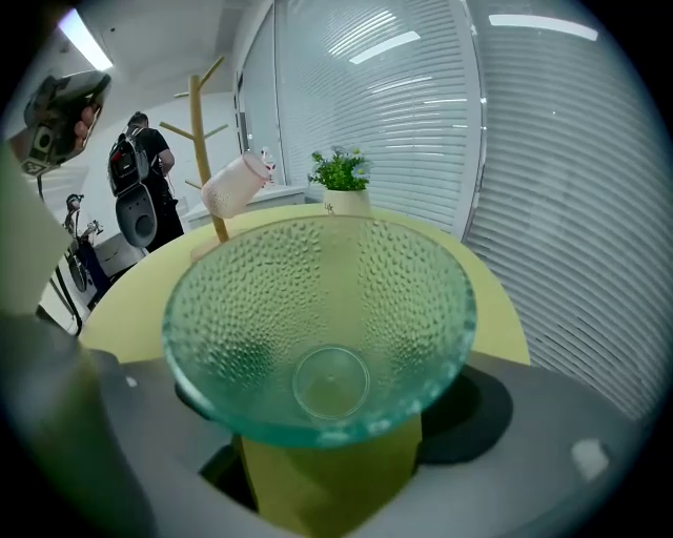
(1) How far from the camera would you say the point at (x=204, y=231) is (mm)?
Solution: ~421 millimetres.
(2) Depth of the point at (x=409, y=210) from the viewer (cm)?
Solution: ~44.7 centimetres.
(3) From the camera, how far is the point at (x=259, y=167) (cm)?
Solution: ~21.5 centimetres.
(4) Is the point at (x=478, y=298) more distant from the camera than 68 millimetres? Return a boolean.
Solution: True
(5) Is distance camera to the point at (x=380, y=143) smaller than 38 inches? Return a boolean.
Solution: True
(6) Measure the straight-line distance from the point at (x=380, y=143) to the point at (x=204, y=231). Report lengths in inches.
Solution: ~24.8 inches.
